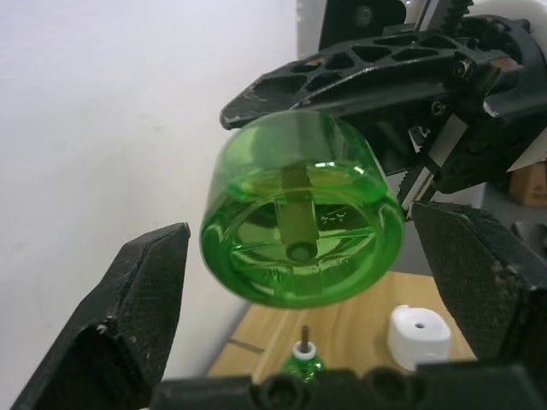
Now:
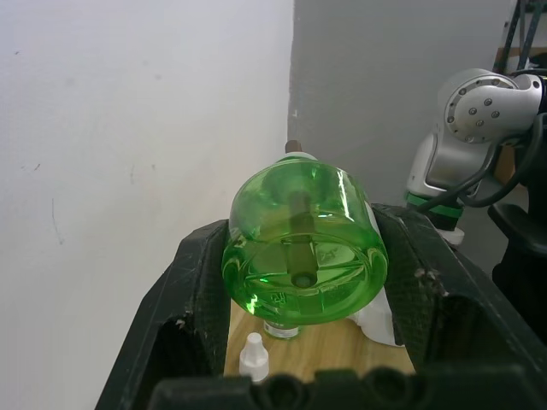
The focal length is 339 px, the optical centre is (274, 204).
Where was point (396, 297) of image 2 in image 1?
on the gripper
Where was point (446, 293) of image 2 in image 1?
on the gripper
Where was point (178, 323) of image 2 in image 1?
on the gripper
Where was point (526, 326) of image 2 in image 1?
on the gripper
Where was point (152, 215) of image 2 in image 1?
hidden
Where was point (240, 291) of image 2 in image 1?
on the gripper
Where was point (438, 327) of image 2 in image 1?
on the gripper
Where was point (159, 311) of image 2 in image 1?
on the gripper
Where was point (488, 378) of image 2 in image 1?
on the gripper
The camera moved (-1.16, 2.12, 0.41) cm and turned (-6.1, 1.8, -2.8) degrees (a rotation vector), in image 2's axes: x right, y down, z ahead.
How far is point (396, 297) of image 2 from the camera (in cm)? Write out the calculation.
Same point in image 1: it moves with the camera, so can't triangulate
Depth ≈ 8.4 cm
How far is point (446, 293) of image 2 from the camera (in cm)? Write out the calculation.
Same point in image 1: it moves with the camera, so can't triangulate
Depth ≈ 6.2 cm
